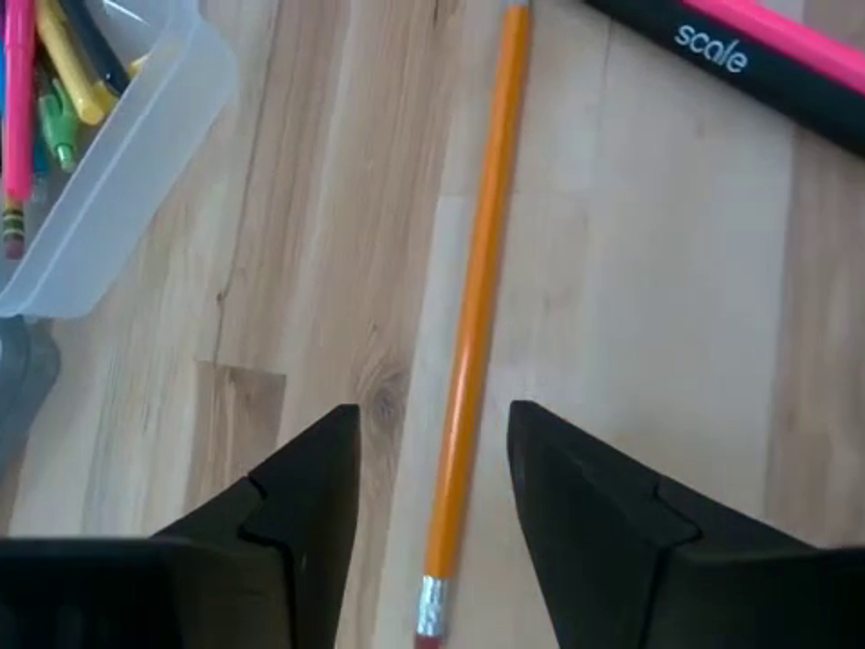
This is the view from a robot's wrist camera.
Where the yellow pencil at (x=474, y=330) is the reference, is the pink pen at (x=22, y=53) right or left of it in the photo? left
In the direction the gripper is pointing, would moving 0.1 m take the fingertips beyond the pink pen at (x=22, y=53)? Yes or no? no
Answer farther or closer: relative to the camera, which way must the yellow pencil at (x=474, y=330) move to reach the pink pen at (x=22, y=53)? farther
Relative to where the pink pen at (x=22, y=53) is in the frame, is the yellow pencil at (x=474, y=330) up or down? down
